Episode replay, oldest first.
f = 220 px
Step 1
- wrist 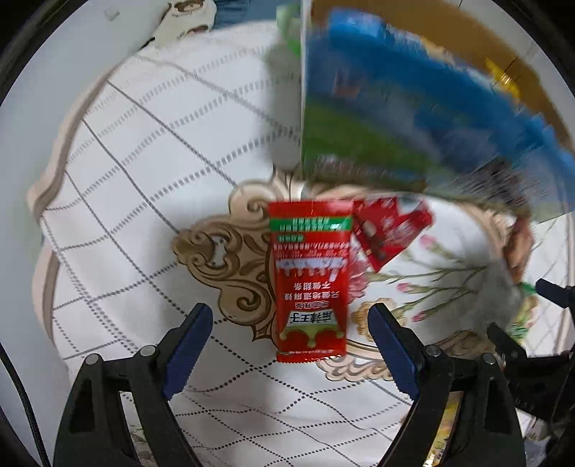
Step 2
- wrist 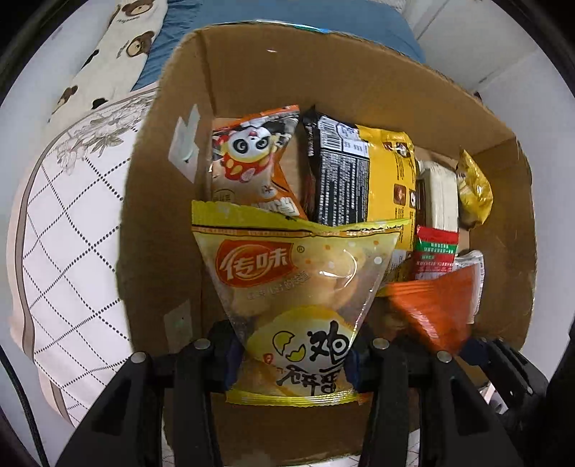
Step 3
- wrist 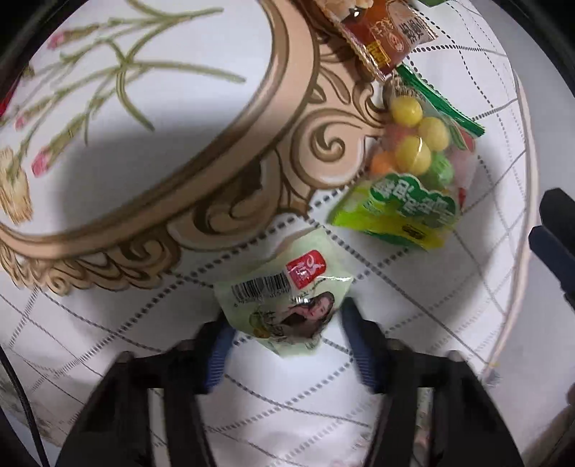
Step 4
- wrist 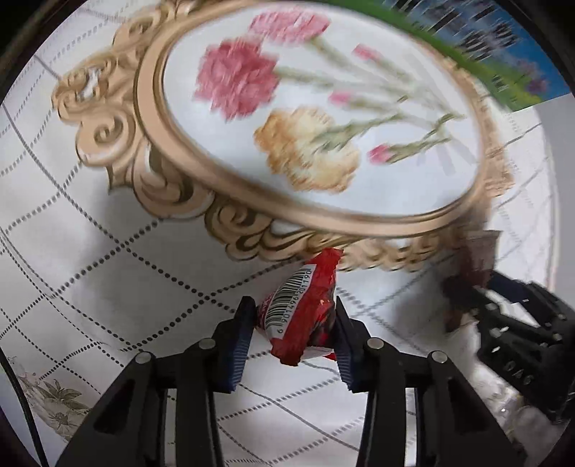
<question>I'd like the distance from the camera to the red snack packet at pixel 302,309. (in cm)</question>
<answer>8.6 cm</answer>
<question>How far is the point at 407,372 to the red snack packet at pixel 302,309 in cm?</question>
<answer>4.9 cm</answer>
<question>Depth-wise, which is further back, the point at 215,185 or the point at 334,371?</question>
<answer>the point at 334,371</answer>
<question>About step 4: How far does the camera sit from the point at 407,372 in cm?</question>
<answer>6.2 cm</answer>
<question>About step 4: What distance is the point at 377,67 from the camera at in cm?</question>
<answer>9.3 cm</answer>
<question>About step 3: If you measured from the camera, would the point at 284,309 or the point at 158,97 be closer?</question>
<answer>the point at 158,97</answer>
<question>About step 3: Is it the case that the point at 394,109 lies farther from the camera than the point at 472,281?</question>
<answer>no</answer>
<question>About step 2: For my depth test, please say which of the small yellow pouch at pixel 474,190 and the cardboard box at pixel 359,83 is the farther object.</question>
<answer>the small yellow pouch</answer>
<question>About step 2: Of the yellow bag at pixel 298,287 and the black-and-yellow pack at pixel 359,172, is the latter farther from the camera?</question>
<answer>yes</answer>
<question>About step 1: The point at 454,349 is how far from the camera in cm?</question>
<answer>15.1 cm</answer>
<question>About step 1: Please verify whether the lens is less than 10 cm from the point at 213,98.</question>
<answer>no</answer>
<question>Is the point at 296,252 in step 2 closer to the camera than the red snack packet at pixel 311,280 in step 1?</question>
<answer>yes</answer>
